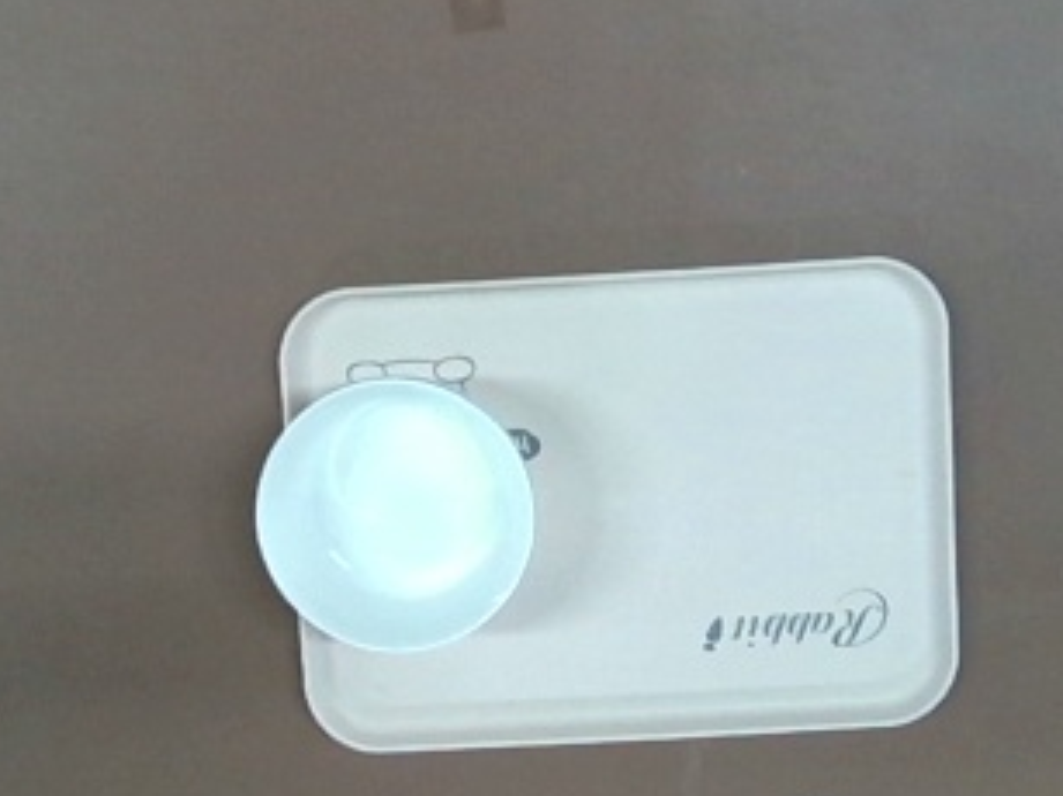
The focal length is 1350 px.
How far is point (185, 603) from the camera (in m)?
0.639
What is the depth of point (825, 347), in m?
0.618
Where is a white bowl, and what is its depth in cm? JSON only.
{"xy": [389, 493], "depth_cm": 61.6}
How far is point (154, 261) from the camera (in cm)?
62.6
